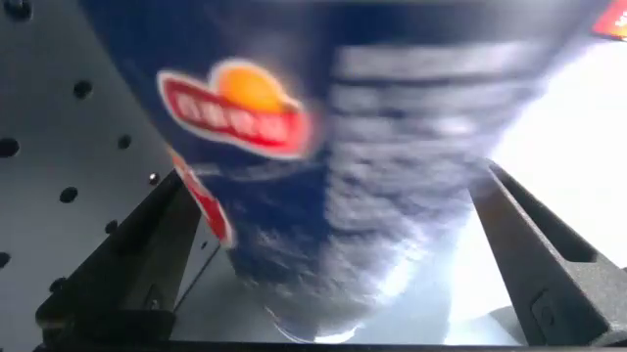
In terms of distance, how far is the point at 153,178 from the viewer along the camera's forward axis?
138 mm

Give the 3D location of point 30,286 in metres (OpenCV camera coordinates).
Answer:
(-0.094, 0.035, 0.106)

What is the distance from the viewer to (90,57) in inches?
3.72

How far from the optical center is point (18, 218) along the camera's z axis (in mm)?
95

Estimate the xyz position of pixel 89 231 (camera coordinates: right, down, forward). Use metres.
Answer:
(-0.083, 0.018, 0.119)

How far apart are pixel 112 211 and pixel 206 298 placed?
0.092 m

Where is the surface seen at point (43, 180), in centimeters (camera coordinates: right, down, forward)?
(-8.2, -0.1, 9.7)

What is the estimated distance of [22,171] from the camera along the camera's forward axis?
0.298 feet

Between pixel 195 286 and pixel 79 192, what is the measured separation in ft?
0.355

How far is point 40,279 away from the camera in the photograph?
0.355ft

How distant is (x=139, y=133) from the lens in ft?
0.401

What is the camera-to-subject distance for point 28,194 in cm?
9.5

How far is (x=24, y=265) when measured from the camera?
4.01 inches

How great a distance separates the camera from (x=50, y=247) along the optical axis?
107 millimetres
